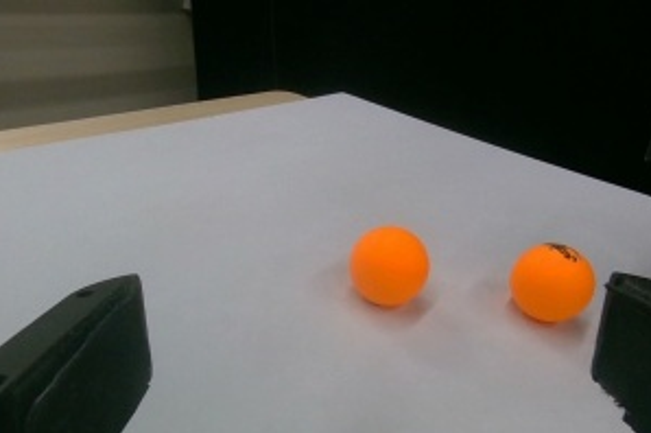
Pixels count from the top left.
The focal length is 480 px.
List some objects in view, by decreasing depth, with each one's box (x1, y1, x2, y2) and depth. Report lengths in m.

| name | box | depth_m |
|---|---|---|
| orange ball | [509, 243, 596, 324] | 0.228 |
| orange ball | [350, 225, 430, 306] | 0.225 |

